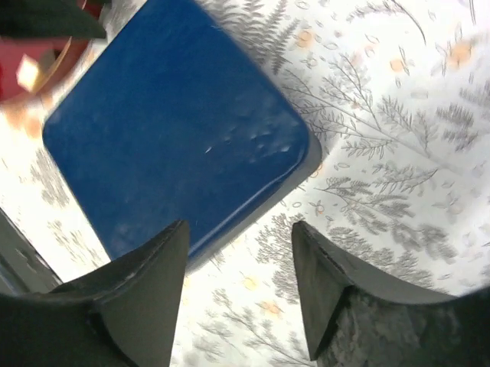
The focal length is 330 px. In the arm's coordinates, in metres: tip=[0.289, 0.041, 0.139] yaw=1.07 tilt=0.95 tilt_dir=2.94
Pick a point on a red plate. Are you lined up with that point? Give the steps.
Red plate: pixel (2, 51)
Going straight down, the gripper lands at: (305, 210)
Offset right in the image ≈ -0.364 m
Offset up in the image ≈ 0.188 m
Image right, in the arm's axes = (cos(yaw), sin(yaw)) = (cos(1.07), sin(1.07)) = (0.480, 0.877)
Image up, in the arm's axes = (-sin(yaw), cos(yaw)) = (-0.877, 0.480)
Move = offset right × image right + offset up × image up = -0.364 × (0.480, 0.877) + 0.188 × (-0.877, 0.480) = (-0.340, -0.229) m
Target = tip + move = (0.289, 0.041) + (-0.340, -0.229) = (-0.051, -0.188) m
Length of the move = √((-0.340)² + (-0.229)²) = 0.410 m
Lined up (within 0.02 m)? 0.410 ≥ 0.02, so no
